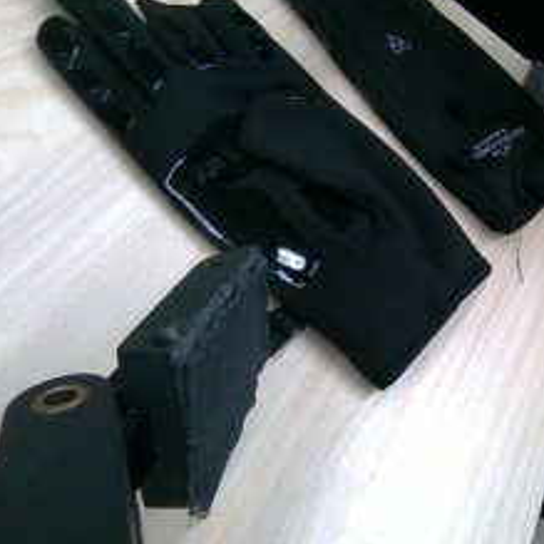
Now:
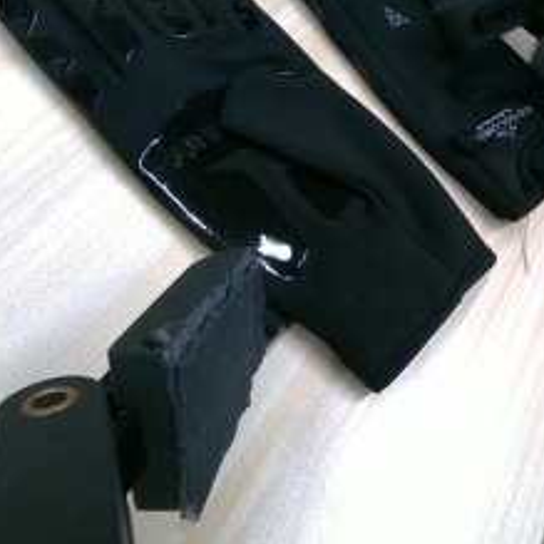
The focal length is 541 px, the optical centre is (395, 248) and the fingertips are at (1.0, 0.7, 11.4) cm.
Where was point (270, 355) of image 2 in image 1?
[285, 356]
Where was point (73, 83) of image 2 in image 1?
[108, 110]
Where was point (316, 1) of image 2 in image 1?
[324, 31]
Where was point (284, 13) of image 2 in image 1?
[294, 43]
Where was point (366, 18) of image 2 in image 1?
[370, 46]
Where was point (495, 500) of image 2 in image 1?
[491, 490]
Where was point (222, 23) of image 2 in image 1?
[239, 54]
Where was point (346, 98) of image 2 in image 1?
[352, 120]
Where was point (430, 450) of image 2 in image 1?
[431, 444]
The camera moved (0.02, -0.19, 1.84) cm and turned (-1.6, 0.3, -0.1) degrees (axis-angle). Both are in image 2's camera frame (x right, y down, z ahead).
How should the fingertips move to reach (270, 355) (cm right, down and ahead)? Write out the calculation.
Match in image 1: (285, 356)
Lens distortion: small
Without the rotation = (285, 356) rotated by (1.6, -0.3, 0.1) degrees = (282, 340)
Shift in y = 340 - 355 = -15 px
Pixels from centre = 340 - 248 = 92 px
Depth = (focal length * move down - pixels from centre * move ahead) / shift = (541 * (-0.19) - 92 * 1.84) / (-15) = (-102.79 - 169.28) / (-15) = -272.07 / (-15) = 18.1 cm
Right of the camera = (x - centre x) * depth / focal length = (270 - 395) * 18.1 / 541 = -4.2 cm
Down from the camera = (y - centre y) * depth / focal length = (355 - 248) * 18.1 / 541 = 3.6 cm
From the fingertips = (right, down, depth) - fingertips = (-4.2, 3.6, 18.1) - (1.0, 0.7, 11.4) = (-5.2, 2.9, 6.7) cm
Would the fingertips close on that exact spot? no
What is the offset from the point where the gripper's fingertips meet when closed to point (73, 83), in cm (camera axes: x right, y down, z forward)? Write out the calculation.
Match in image 1: (108, 110)
Lens distortion: small, but the parallax is too slight for a reliable depth
Depth ~ 18.0 cm
Right of the camera = (x - centre x) * depth / focal length = (73 - 395) * 18.0 / 541 = -10.7 cm
Down from the camera = (y - centre y) * depth / focal length = (83 - 248) * 18.0 / 541 = -5.5 cm
From the fingertips = (right, down, depth) - fingertips = (-10.7, -5.5, 18.0) - (1.0, 0.7, 11.4) = (-11.7, -6.2, 6.6) cm
Would the fingertips close on that exact spot? no
